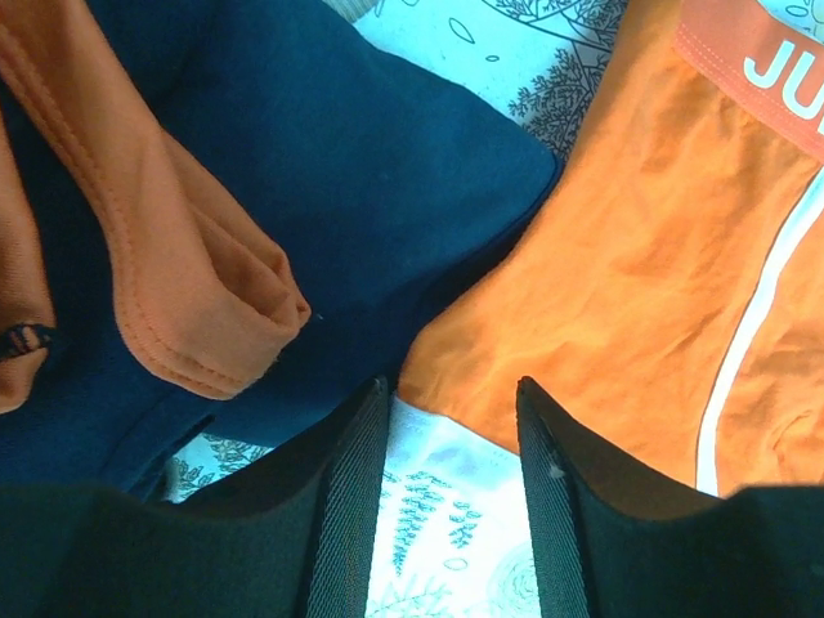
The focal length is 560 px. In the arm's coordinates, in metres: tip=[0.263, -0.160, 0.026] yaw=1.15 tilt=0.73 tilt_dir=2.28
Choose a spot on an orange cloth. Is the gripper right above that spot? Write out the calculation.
Orange cloth: at (738, 299)
Going straight down, the gripper lands at: (447, 377)
Gap right in the picture: about 0.111 m
Gap up in the picture: about 0.014 m
Picture right, in the arm's axes = (cos(yaw), sin(yaw)) = (cos(1.15), sin(1.15)) = (0.408, 0.913)
Picture up, in the arm's axes = (-sin(yaw), cos(yaw)) = (-0.913, 0.408)
Move = gap right * picture right + gap up * picture up = 0.111 * (0.408, 0.913) + 0.014 * (-0.913, 0.408) = (0.033, 0.107) m
New position = tip + move = (0.263, -0.160) + (0.033, 0.107) = (0.296, -0.053) m
Distance to move = sqrt(0.033^2 + 0.107^2) = 0.112 m
Lined up (within 0.02 m)? 0.112 >= 0.02, so no
